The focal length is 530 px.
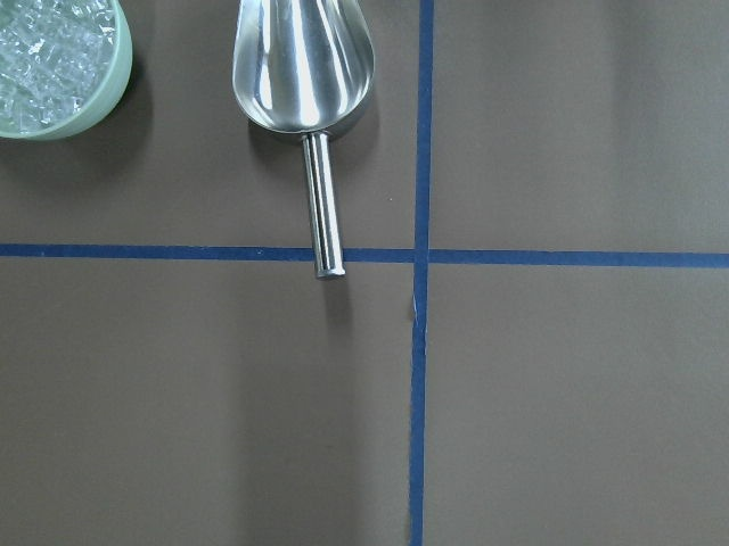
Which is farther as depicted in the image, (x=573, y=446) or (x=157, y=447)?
(x=157, y=447)

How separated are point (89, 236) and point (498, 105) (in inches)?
12.55

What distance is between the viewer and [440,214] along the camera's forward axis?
14.88 inches

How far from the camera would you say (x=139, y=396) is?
0.390m

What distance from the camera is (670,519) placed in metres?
0.356

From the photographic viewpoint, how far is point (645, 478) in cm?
35.9

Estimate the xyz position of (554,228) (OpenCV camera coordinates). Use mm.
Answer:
(132, -30, 371)

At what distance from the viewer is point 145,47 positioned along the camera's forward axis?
0.401 metres

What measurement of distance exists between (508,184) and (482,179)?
1.9cm

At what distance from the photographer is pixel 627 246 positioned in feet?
1.202

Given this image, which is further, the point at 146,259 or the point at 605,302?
the point at 146,259

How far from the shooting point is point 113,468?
390 mm

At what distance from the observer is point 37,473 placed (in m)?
0.394

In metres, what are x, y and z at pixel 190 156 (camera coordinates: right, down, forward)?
(-0.131, -0.086, 0.395)

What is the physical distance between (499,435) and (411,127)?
0.227m

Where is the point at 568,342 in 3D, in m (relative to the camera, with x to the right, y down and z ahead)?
(0.141, 0.050, 0.367)

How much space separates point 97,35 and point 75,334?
217mm

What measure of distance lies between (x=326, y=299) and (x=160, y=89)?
204 millimetres

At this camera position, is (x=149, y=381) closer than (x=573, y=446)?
No

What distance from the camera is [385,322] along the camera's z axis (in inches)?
14.88

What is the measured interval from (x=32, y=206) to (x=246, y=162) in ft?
0.560
